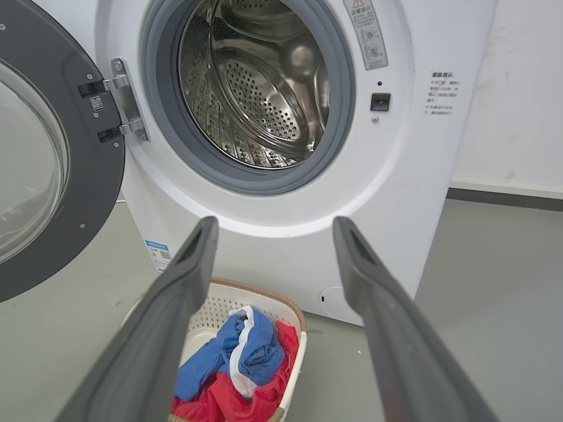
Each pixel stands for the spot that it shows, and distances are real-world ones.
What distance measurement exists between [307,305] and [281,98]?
532 mm

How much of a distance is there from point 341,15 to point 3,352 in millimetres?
959

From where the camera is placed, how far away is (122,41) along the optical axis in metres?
0.44

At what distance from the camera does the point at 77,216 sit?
1.550 feet

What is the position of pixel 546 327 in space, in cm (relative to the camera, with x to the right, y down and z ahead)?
(56.1, 24.8, 61.9)

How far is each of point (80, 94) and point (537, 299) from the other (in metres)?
1.00

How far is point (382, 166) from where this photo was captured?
1.360 feet

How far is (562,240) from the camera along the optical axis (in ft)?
2.70

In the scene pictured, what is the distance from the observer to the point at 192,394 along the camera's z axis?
18.91 inches

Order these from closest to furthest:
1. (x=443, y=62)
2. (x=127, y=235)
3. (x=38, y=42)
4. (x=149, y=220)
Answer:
(x=443, y=62) → (x=38, y=42) → (x=149, y=220) → (x=127, y=235)

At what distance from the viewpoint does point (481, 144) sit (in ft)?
2.88

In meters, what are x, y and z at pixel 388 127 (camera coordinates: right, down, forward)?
(0.138, -0.108, 0.384)

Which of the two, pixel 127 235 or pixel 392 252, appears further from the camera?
pixel 127 235

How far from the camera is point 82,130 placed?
0.44 meters

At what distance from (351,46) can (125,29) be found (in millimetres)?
340

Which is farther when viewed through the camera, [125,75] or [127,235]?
[127,235]

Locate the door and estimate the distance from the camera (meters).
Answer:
(91, 175), 0.468 meters

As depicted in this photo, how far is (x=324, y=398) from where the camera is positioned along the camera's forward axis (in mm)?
536

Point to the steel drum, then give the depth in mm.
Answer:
(261, 93), 791 mm
